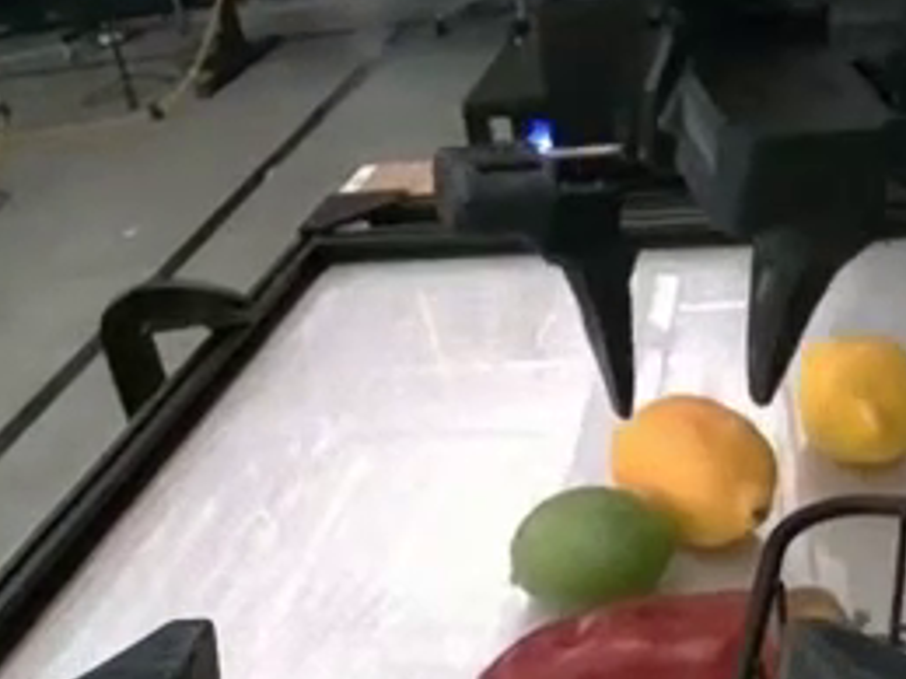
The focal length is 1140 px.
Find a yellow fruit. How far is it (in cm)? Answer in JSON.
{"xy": [697, 463], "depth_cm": 42.7}
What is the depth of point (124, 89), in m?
4.45
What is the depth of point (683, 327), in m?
0.60
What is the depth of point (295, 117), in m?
3.90
